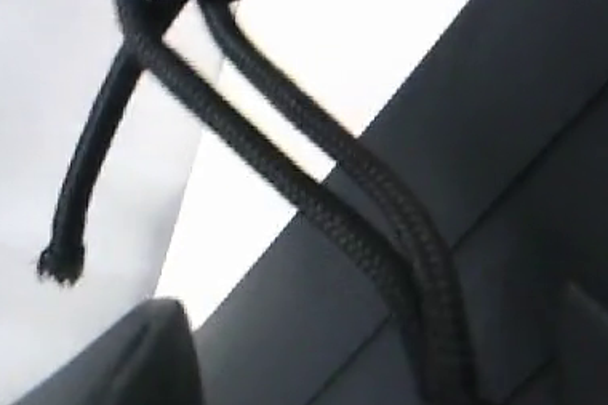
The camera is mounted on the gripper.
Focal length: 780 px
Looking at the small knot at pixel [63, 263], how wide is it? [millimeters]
12 mm
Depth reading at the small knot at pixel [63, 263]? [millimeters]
208 mm
